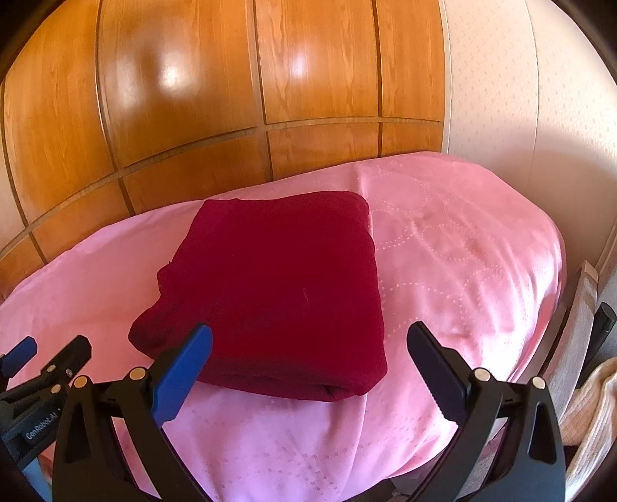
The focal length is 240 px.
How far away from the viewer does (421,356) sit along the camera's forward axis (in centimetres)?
9.4

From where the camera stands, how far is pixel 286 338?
0.164m

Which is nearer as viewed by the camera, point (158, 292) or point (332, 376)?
point (332, 376)

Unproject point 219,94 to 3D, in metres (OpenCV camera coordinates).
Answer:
(-0.163, -0.298, 0.336)

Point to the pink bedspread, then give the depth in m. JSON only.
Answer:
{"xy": [455, 255], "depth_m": 0.297}

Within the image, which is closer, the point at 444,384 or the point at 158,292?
the point at 444,384

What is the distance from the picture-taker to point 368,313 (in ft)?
0.588

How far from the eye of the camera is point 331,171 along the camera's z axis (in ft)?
1.566

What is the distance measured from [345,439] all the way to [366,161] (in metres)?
0.546

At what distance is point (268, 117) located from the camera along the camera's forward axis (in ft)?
1.333

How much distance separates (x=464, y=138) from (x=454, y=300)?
0.763 meters

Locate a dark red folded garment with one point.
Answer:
(285, 286)

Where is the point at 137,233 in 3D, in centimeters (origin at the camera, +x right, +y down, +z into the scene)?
(-29.3, -4.1, 32.9)

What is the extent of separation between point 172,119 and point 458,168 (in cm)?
70.5

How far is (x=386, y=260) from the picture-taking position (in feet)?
0.968

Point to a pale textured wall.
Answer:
[521, 97]

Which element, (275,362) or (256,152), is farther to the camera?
(256,152)

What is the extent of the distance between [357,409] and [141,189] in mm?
499

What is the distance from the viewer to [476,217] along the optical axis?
0.364 meters

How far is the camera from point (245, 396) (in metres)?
0.178
